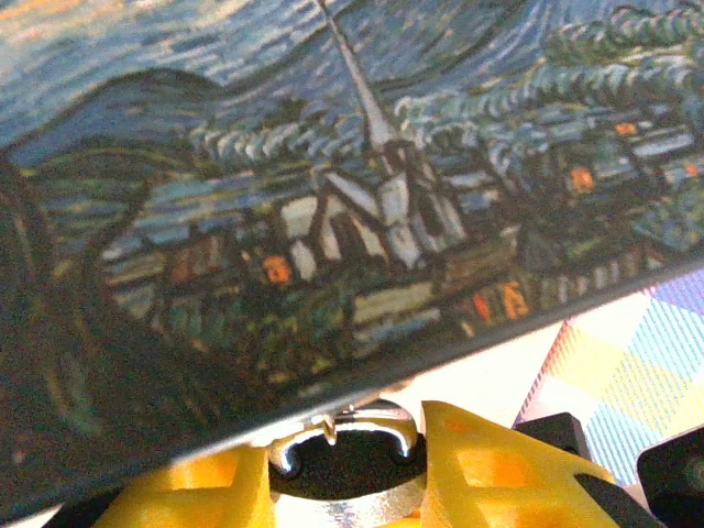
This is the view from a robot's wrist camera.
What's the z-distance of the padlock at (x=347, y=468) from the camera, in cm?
6.8 cm.
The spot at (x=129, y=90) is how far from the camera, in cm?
6.3 cm.
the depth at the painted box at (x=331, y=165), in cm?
6.0 cm.
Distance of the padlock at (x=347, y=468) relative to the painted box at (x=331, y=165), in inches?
1.8 in.
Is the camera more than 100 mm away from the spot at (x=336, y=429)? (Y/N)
N.
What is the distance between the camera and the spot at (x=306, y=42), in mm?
65 mm.
